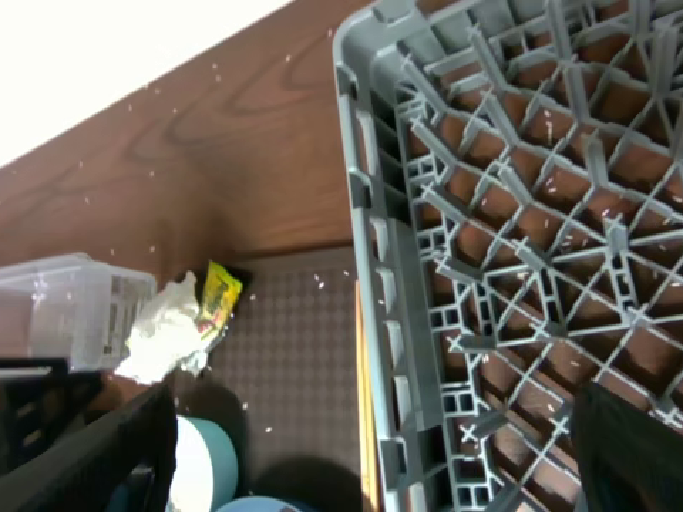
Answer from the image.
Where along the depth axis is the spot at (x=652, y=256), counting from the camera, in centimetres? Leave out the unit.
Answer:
30.0
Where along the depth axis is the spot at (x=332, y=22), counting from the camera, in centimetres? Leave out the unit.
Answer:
51.8
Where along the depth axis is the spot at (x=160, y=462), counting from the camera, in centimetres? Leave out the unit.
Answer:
10.0
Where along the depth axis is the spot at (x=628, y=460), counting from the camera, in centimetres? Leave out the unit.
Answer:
7.7
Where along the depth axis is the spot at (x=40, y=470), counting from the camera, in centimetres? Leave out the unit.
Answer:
6.9
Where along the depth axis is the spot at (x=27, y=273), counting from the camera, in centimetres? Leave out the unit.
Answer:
62.3
